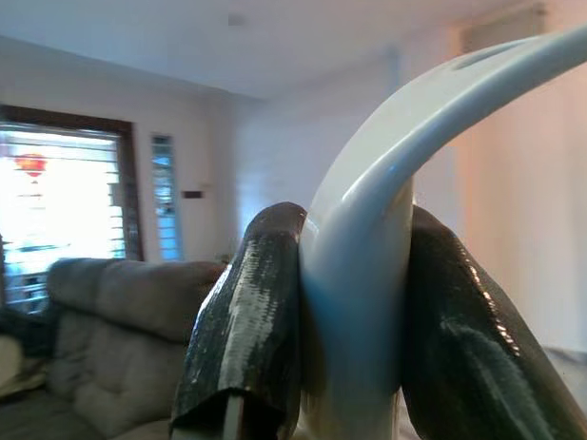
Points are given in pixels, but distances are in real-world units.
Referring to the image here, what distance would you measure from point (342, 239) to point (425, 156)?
18 mm

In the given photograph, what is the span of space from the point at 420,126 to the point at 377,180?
1.0 cm

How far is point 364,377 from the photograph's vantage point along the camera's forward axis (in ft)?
0.231

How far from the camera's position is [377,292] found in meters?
0.064

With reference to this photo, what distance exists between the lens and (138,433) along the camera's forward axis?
81.3 cm

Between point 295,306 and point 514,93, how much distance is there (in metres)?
0.048

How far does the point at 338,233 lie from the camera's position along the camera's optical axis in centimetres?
6.1

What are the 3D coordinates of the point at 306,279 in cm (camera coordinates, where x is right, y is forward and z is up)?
(0.2, 6.5, -1.0)

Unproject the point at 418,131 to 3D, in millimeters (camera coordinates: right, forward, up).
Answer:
(18, 57, 13)

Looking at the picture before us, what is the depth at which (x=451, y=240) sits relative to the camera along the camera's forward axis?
68 mm

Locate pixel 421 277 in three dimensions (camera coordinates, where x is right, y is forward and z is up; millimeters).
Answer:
(21, 64, -9)

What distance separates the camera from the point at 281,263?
66mm

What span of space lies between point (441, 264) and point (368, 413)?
0.110 feet

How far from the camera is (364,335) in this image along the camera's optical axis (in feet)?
0.218

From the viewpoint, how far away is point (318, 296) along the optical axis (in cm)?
6.5

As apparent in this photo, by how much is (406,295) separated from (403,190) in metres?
0.019

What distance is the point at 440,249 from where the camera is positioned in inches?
2.57

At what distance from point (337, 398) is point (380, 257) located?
31 mm
